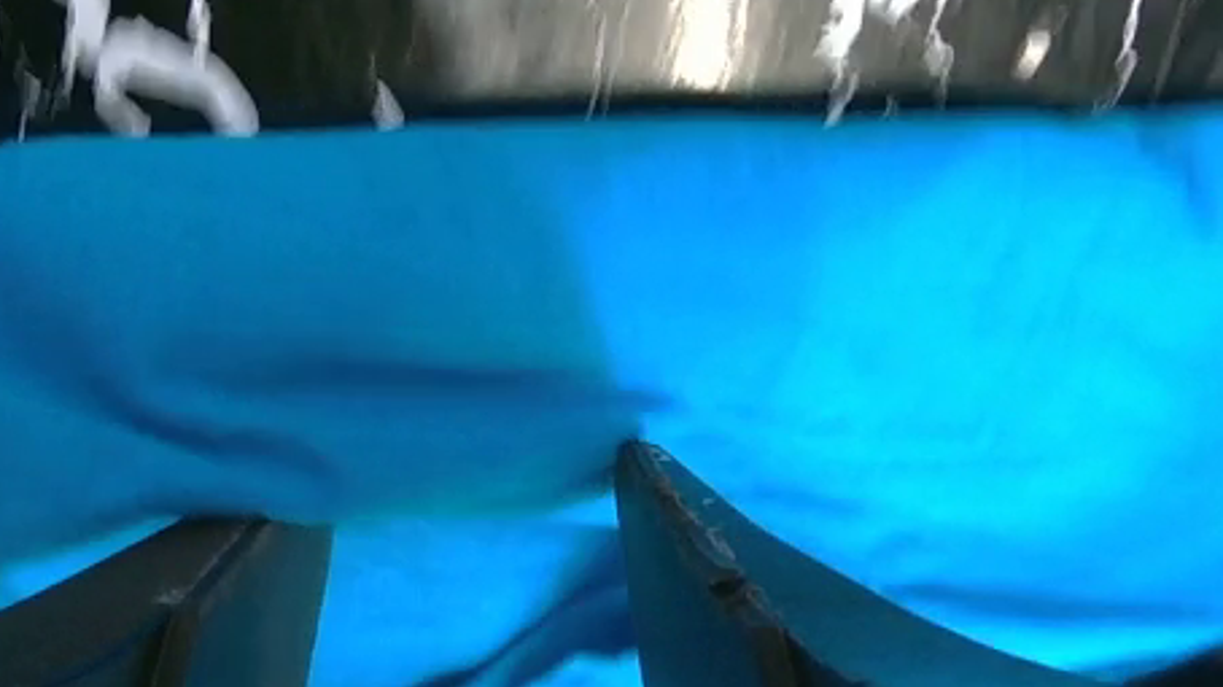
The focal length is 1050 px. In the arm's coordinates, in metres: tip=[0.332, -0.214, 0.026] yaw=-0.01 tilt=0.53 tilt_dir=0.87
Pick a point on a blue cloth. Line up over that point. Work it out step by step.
Blue cloth: at (1006, 365)
Going straight down, the gripper lands at: (467, 471)
Error right in the picture ≈ 0.094 m
Error up in the picture ≈ 0.003 m
Picture right, in the arm's axes = (cos(yaw), sin(yaw)) = (cos(-0.01), sin(-0.01)) = (1.000, -0.010)
Picture up, in the arm's axes = (-sin(yaw), cos(yaw)) = (0.010, 1.000)
Move = error right × picture right + error up × picture up = 0.094 × (1.000, -0.010) + 0.003 × (0.010, 1.000) = (0.094, 0.002) m
Target = tip + move = (0.332, -0.214) + (0.094, 0.002) = (0.426, -0.212) m
Distance to move = √(0.094² + 0.002²) = 0.094 m
Lined up already (within 0.02 m)? 0.094 ≥ 0.02, so no
